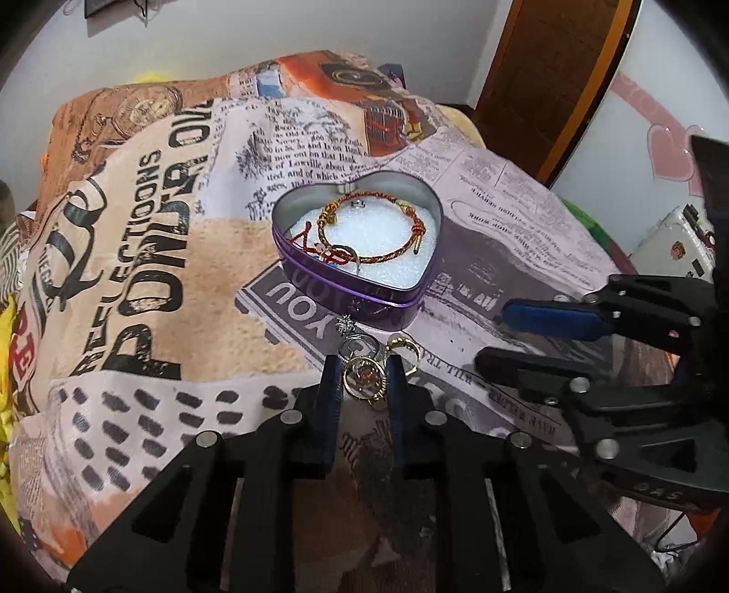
[request] Find the newspaper-print blanket. Give the pixel, then the depth in meters.
[reply] (x=137, y=274), 0.11 metres
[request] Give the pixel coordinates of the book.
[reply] No book visible.
[request] Find a purple heart-shaped tin and give the pixel.
[reply] (x=319, y=284)
